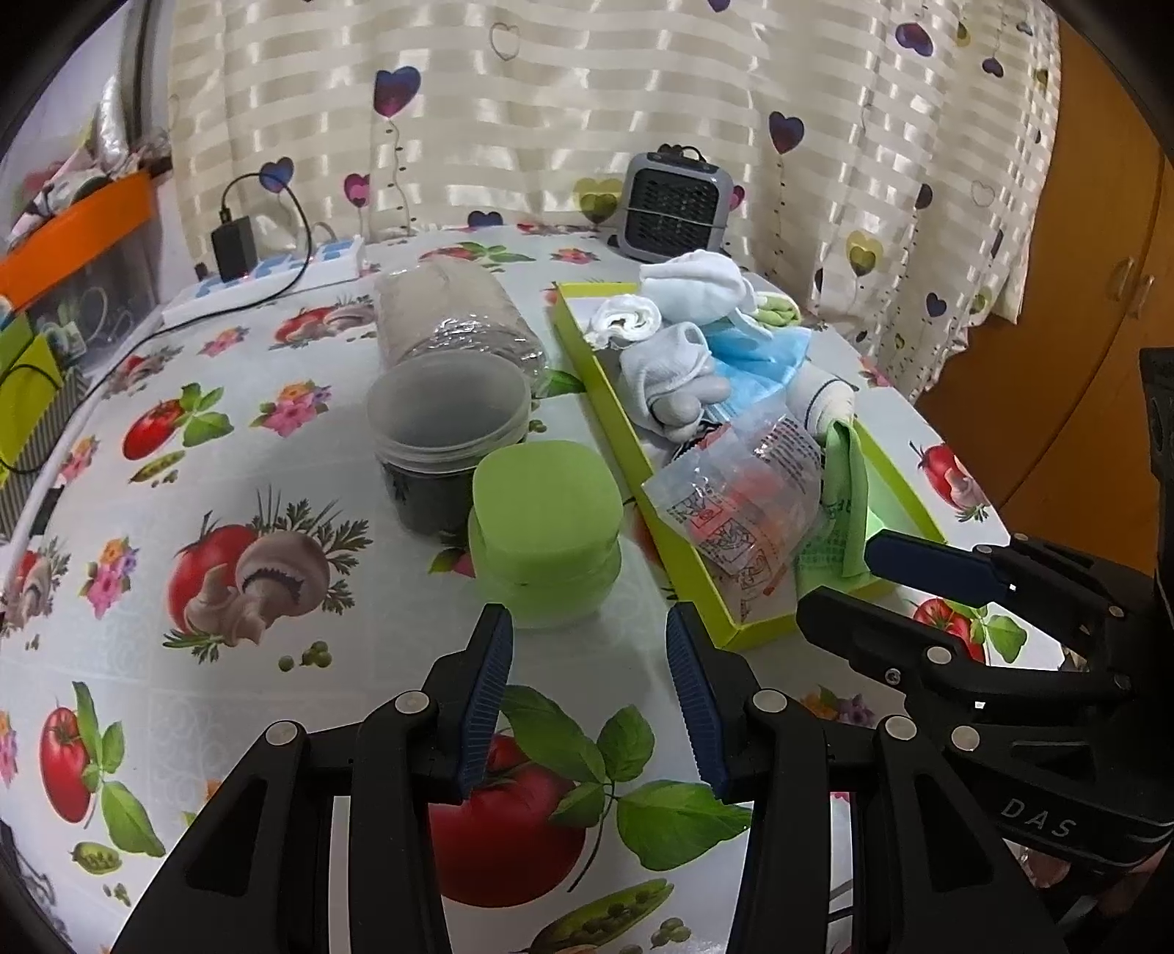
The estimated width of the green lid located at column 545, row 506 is 0.042 m.
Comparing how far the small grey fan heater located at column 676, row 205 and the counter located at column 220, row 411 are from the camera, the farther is the small grey fan heater.
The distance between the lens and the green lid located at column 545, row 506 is 0.127 m.
